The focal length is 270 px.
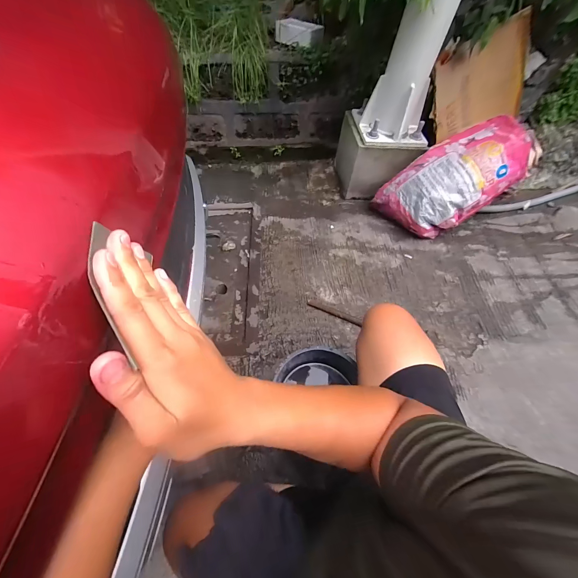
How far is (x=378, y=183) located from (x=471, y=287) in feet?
2.173

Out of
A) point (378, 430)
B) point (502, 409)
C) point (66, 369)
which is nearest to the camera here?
point (66, 369)

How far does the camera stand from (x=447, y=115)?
1323 mm

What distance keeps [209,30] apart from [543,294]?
1.841 m

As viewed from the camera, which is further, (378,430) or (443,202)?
(443,202)

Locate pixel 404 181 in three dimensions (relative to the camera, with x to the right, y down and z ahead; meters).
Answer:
(0.530, -0.493, 1.241)

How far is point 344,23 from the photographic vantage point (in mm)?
1230

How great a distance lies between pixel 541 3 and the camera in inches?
45.19

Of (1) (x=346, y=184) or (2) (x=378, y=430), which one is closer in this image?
(2) (x=378, y=430)

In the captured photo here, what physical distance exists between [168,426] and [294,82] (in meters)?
1.585

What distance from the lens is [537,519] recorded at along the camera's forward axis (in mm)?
155

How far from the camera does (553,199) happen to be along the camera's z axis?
1.424 meters

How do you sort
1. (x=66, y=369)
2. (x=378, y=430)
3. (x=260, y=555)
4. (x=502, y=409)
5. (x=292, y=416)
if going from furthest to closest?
(x=502, y=409) > (x=260, y=555) > (x=378, y=430) > (x=292, y=416) > (x=66, y=369)

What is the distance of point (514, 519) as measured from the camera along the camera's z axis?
159 millimetres

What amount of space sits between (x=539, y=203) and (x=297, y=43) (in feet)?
4.810

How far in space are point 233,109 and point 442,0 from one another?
939 millimetres

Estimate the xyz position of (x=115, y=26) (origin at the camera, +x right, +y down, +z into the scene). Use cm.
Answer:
(-32.4, -48.9, 50.2)

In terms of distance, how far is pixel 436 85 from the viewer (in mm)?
1251

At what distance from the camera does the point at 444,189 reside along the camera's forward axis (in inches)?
45.86

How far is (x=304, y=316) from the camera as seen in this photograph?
1096 millimetres

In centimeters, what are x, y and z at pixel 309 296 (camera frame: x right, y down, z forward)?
(8.5, 3.3, 114.4)

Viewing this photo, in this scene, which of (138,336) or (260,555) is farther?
(260,555)

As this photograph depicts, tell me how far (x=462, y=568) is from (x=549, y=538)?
4.9cm
